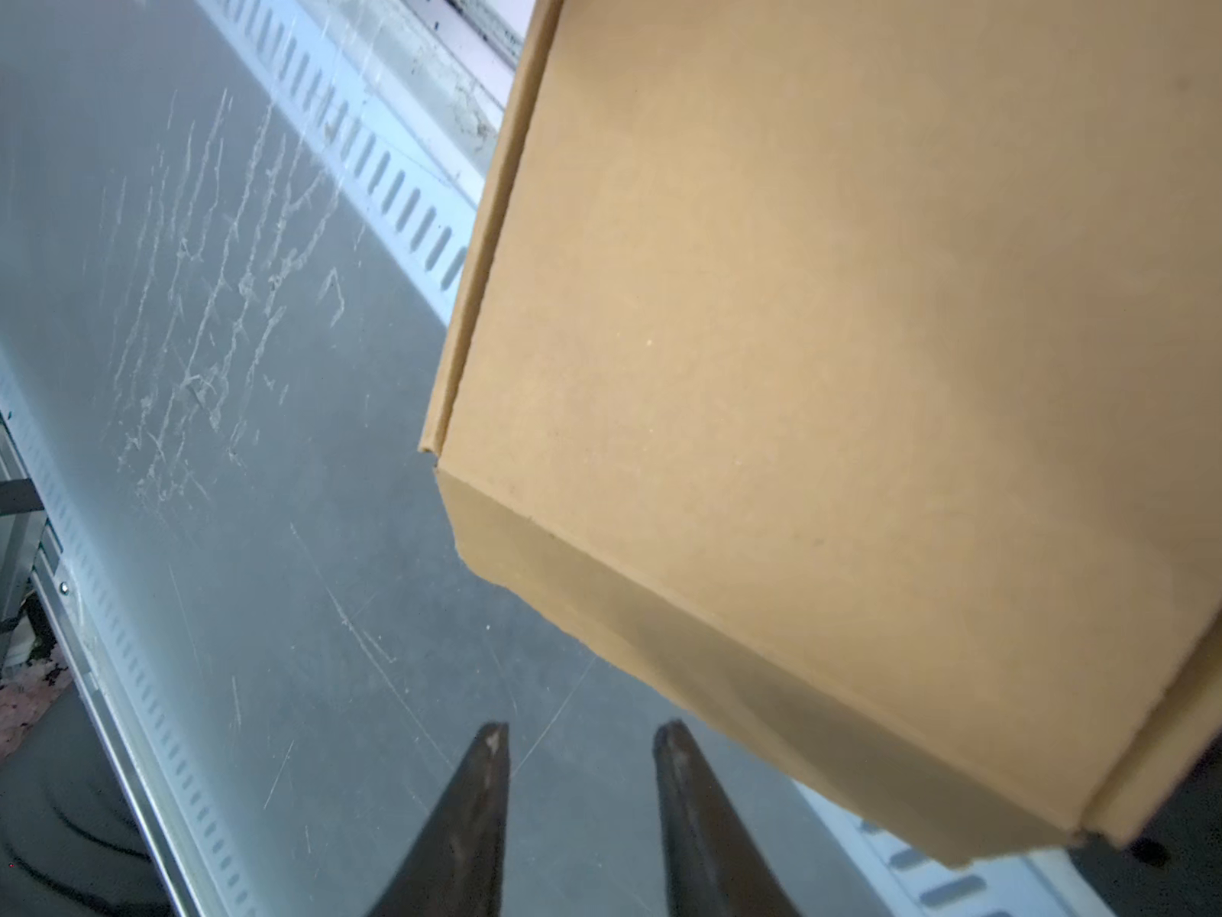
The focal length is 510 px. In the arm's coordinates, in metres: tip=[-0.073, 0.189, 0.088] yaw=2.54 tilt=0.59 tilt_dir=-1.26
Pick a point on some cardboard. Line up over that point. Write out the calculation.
Cardboard: pixel (871, 431)
Spot straight below the gripper: (699, 600)
Offset right in the picture: about 0.043 m
Offset up in the picture: about 0.055 m
Picture right, in the arm's axes = (cos(yaw), sin(yaw)) = (cos(2.54), sin(2.54)) = (-0.824, 0.566)
Picture up, in the arm's axes = (-sin(yaw), cos(yaw)) = (-0.566, -0.824)
Move = offset right * picture right + offset up * picture up = 0.043 * (-0.824, 0.566) + 0.055 * (-0.566, -0.824) = (-0.067, -0.021) m
Target = tip + move = (-0.073, 0.189) + (-0.067, -0.021) = (-0.140, 0.168) m
Distance to move = sqrt((-0.067)^2 + (-0.021)^2) = 0.070 m
Lined up before moving (within 0.02 m)? 0.070 >= 0.02, so no
